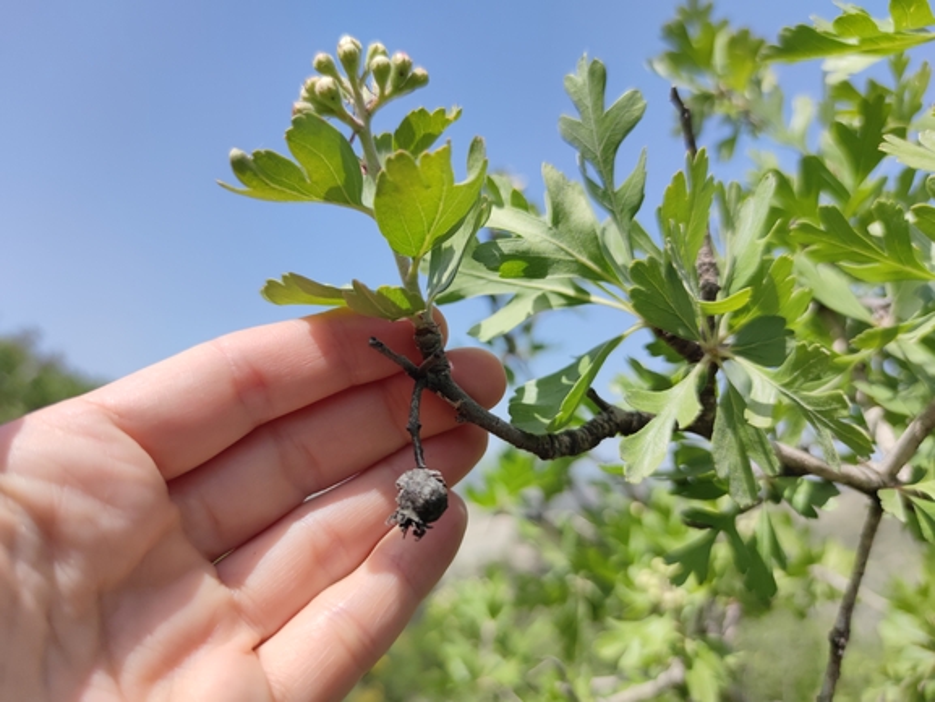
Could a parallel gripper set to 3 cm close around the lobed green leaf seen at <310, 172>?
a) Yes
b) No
a
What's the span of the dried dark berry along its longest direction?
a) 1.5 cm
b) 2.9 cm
a
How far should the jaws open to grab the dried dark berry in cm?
1.0 cm
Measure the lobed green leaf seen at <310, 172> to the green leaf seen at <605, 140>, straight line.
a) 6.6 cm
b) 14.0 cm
a
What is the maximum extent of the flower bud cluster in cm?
2.6 cm
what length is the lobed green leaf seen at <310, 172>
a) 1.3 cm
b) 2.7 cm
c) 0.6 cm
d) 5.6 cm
b
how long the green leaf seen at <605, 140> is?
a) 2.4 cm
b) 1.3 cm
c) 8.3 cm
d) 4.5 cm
d
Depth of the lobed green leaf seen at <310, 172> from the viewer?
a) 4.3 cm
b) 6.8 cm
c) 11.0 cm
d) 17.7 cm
d
